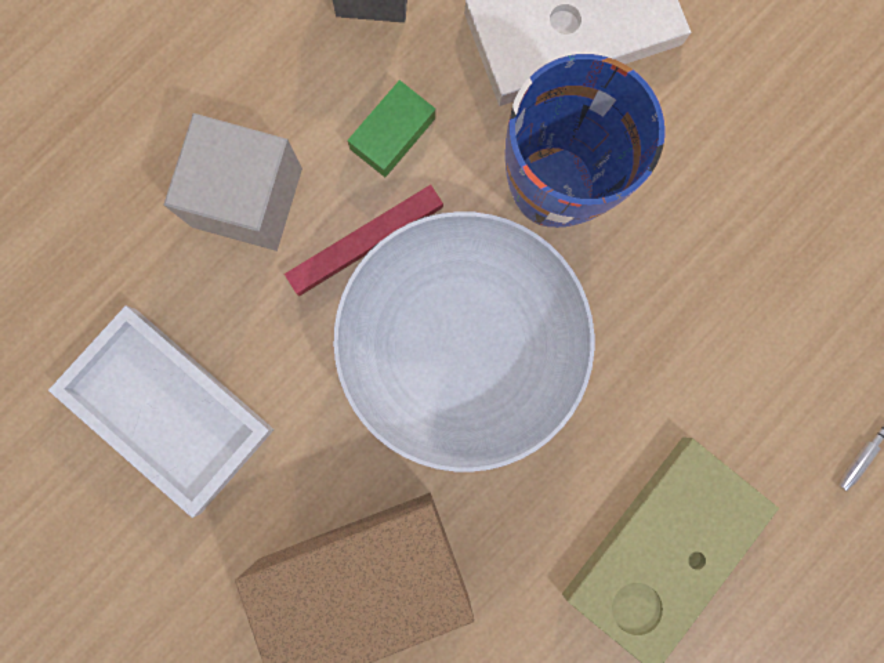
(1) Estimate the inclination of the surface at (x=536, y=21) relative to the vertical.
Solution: 90 deg
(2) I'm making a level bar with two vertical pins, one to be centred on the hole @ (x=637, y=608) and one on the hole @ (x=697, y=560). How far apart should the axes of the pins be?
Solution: 3 centimeters
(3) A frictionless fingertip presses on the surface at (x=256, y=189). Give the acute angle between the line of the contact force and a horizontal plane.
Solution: 90 deg
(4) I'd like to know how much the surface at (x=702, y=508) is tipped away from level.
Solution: 0 deg
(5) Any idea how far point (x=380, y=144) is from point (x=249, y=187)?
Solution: 7 centimeters
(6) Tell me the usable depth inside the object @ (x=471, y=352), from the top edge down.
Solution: 4 centimeters
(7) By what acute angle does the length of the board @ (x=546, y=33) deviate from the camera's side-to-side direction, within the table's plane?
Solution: 20 deg
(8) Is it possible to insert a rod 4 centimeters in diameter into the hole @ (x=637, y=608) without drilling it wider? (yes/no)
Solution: no
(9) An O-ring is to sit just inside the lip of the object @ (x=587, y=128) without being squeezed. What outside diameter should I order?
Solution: 6 centimeters
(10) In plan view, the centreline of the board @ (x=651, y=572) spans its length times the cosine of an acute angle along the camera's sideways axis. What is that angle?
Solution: 51 deg
